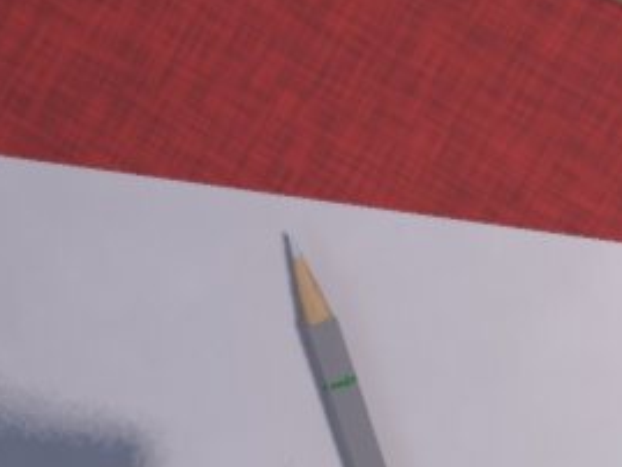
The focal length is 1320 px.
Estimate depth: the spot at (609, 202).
About 30.4 cm.
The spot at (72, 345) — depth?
About 32.3 cm.
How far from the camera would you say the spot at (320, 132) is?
About 31.3 cm.
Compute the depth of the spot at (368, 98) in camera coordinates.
About 31.1 cm.
